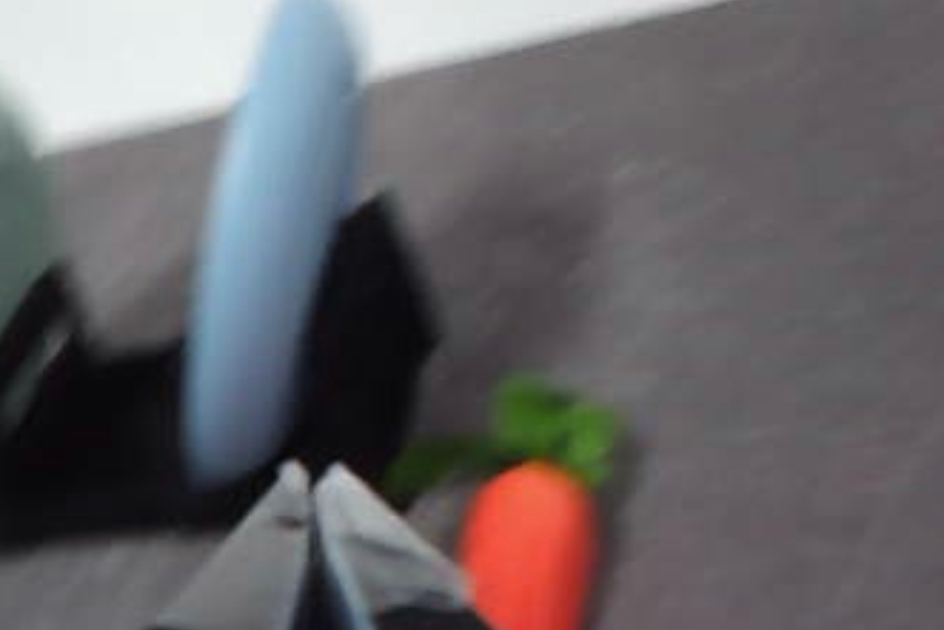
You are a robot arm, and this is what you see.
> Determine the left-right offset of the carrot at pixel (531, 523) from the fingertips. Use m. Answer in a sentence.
Lining my fingers up with the carrot at pixel (531, 523) takes a sideways move of 0.068m to the right.
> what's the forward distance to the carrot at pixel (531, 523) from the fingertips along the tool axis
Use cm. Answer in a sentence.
Projected onto the approach axis, the distance from the fingertips to the carrot at pixel (531, 523) comes to 23.2cm.
